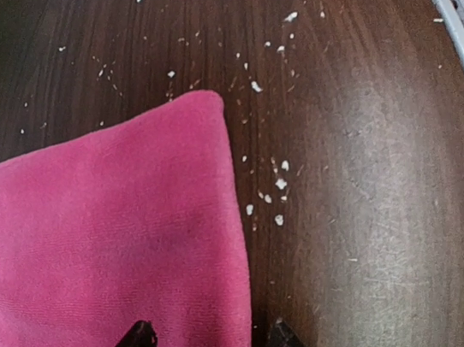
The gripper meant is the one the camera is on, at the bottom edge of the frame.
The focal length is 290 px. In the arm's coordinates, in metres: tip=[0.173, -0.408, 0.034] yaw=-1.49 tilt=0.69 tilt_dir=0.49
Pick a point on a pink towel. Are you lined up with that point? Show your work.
Pink towel: pixel (95, 233)
Spot straight below the gripper: (221, 325)
Offset right in the picture ≈ -0.062 m
Offset up in the picture ≈ 0.037 m
Picture right, in the arm's axes = (cos(yaw), sin(yaw)) = (cos(-1.49), sin(-1.49)) = (0.081, -0.997)
Picture up, in the arm's axes = (-sin(yaw), cos(yaw)) = (0.997, 0.081)
Move = offset right × picture right + offset up × picture up = -0.062 × (0.081, -0.997) + 0.037 × (0.997, 0.081) = (0.032, 0.065) m
New position = tip + move = (0.173, -0.408) + (0.032, 0.065) = (0.205, -0.343) m
Length of the move = √(0.032² + 0.065²) = 0.072 m
Lined up (within 0.02 m)? 0.072 ≥ 0.02, so no
